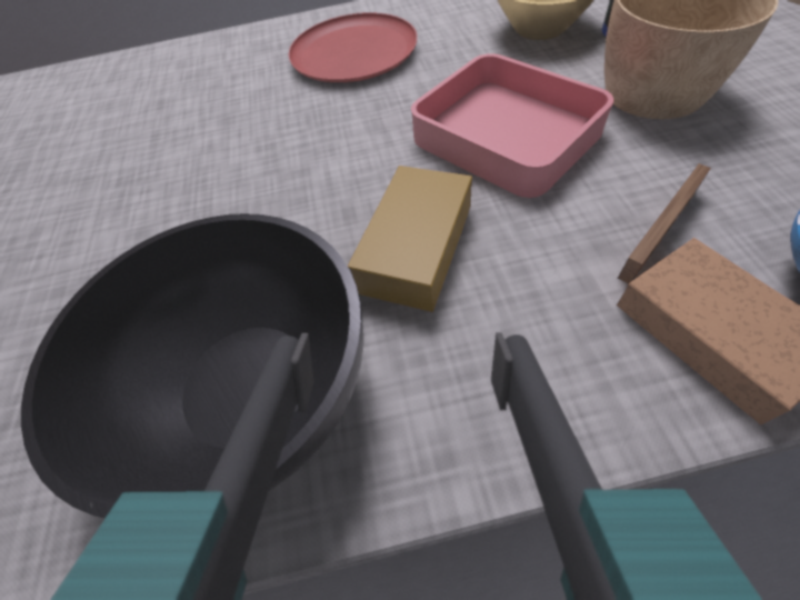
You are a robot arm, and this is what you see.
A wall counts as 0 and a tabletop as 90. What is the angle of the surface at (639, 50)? 4°
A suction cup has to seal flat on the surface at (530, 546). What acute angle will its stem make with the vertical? 0°
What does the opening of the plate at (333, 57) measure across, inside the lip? 0.137 meters
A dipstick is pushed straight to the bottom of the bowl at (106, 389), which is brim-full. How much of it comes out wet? 0.059 meters
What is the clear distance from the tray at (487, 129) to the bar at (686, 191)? 0.075 meters
